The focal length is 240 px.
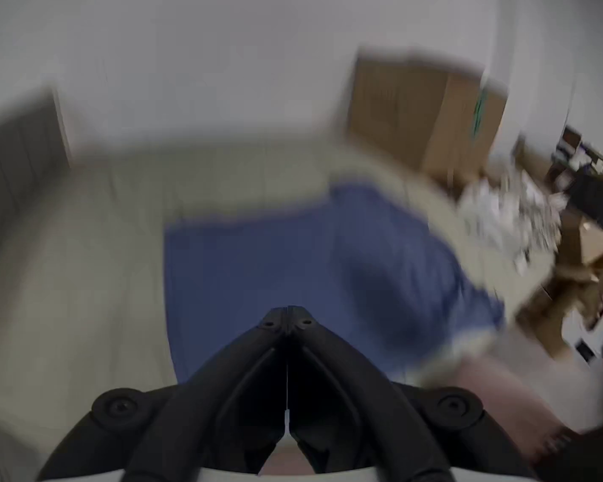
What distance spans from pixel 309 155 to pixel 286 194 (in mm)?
322

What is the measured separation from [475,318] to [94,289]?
0.769 metres

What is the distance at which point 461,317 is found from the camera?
0.420 meters

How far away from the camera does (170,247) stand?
46.0cm

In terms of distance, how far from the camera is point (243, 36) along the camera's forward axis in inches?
30.35

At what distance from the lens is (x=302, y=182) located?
0.731 metres

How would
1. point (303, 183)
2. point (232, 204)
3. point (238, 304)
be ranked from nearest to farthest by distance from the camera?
1. point (238, 304)
2. point (232, 204)
3. point (303, 183)

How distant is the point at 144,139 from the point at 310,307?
3.543 ft

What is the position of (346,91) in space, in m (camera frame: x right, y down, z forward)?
(0.261, -0.809, 1.132)

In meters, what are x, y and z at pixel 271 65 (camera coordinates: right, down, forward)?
(-0.129, -0.810, 0.909)

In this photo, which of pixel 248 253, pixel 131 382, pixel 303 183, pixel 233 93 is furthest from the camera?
pixel 233 93

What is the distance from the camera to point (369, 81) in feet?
3.171

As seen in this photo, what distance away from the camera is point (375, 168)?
2.933 ft

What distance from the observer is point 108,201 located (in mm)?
547

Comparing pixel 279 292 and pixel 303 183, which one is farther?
pixel 303 183

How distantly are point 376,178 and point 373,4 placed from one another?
1.007 m

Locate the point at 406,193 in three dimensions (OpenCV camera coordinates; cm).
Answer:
(36.0, -15.5, 76.8)

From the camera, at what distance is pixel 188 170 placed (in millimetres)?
721

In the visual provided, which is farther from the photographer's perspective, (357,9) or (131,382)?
(357,9)

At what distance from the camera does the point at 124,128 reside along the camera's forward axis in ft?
2.714

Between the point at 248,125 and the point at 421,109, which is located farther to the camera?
the point at 248,125

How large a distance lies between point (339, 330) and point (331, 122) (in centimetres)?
118.5

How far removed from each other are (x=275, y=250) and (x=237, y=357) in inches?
16.71
